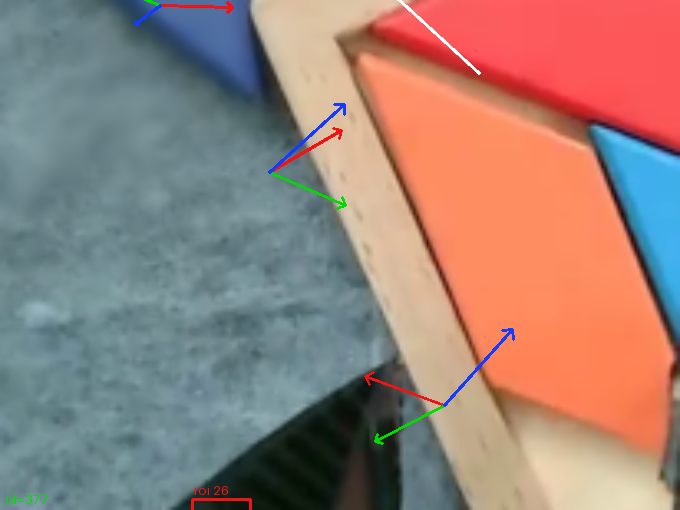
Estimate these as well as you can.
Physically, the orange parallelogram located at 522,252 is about 53 millimetres in length.
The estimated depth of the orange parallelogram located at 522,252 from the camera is 129 millimetres.
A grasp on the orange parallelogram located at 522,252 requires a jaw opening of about 25 millimetres.
